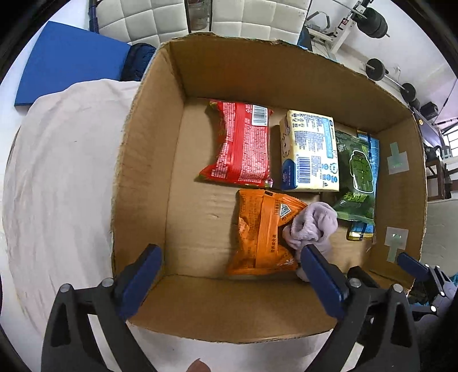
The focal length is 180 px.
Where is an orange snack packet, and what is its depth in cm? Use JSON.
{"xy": [262, 233], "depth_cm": 17.2}
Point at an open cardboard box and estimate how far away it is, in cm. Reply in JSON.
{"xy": [149, 148], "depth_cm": 13.8}
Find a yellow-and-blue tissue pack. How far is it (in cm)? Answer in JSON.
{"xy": [311, 153], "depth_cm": 17.4}
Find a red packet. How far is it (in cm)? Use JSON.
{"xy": [243, 146], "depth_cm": 18.2}
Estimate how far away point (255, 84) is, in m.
0.19
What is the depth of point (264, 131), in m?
0.19
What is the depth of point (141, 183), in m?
0.13
